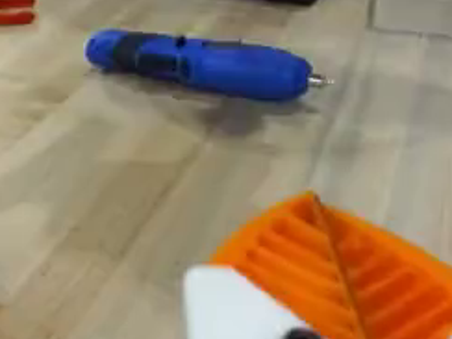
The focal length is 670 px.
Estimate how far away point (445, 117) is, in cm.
57.6
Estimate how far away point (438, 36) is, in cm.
71.6
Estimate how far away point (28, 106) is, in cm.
59.0
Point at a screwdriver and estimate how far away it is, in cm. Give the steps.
Position in the image: (225, 67)
Edges: (86, 47), (329, 82)
Size in pixels = √((329 - 86)² + (82 - 47)²) = 246 px
Actual size ≈ 22.7 cm
Distance from the camera = focal length × actual size / size in pixels = 670 × 22.7 / 246 = 61.8 cm
